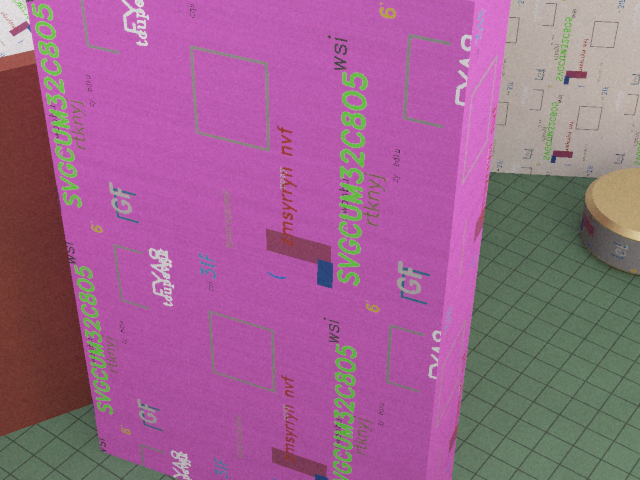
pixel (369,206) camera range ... 43.2 cm
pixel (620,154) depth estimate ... 80.6 cm
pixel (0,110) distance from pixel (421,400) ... 23.1 cm
